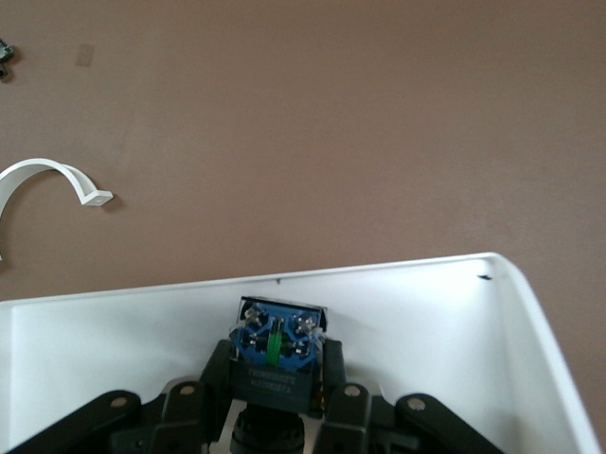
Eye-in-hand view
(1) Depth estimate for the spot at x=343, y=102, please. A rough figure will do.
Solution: 40 cm
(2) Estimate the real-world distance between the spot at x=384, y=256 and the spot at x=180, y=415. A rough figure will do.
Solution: 29 cm
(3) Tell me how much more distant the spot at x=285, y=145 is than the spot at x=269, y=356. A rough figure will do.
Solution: 27 cm
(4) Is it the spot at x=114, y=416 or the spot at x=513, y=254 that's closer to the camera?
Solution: The spot at x=114, y=416
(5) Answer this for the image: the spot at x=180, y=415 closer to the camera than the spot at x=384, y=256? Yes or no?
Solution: Yes
